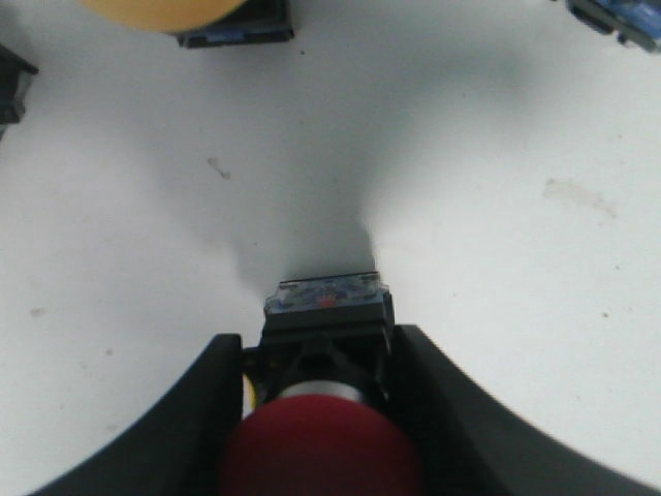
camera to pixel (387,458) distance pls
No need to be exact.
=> I'd estimate 8 cm.
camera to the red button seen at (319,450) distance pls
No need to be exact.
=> I'd estimate 8 cm.
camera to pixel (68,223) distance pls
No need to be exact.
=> I'd estimate 17 cm.
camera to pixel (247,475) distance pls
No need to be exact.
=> I'd estimate 8 cm.
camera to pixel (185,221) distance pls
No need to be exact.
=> I'd estimate 17 cm.
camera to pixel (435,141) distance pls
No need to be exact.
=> I'd estimate 16 cm.
